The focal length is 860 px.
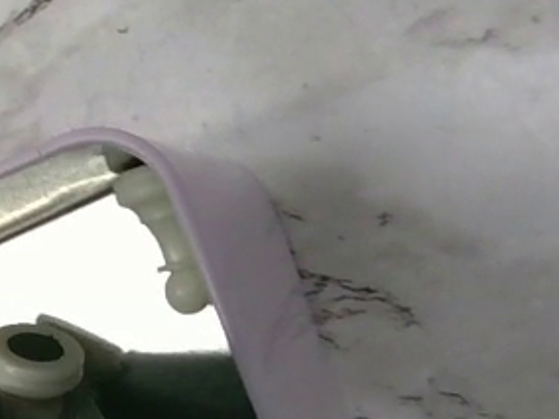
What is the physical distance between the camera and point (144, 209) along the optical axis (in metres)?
0.133

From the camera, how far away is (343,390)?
14.2cm

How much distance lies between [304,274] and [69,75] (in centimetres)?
5.4

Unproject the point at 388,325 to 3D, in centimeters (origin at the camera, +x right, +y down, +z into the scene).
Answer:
(1.6, 1.9, 14.2)

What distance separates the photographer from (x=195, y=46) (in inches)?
5.83

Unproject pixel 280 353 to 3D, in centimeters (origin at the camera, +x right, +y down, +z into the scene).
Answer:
(0.0, 1.8, 11.2)

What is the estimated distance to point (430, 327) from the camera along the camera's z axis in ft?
0.462

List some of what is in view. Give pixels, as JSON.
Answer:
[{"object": "pink-rimmed metal tray", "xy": [286, 319]}]

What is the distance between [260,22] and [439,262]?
48 millimetres

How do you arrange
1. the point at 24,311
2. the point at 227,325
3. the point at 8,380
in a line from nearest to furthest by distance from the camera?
the point at 227,325 → the point at 8,380 → the point at 24,311

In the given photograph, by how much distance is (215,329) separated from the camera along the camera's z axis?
14.5 centimetres

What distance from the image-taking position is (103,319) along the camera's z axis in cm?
14.8

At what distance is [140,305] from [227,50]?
45mm

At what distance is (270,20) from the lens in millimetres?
146

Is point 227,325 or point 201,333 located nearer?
point 227,325

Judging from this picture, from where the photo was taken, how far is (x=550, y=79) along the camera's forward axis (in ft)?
0.456

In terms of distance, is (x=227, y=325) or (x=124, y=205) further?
(x=124, y=205)

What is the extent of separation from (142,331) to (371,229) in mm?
41
